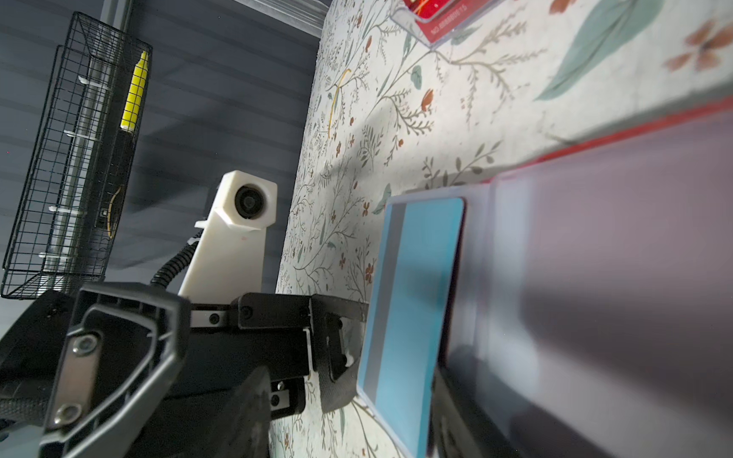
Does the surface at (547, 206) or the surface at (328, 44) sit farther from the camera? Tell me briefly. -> The surface at (328, 44) is deeper.
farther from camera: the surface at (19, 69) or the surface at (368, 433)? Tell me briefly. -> The surface at (19, 69) is more distant.
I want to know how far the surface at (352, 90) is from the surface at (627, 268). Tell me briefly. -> Straight line: 30.3 centimetres.
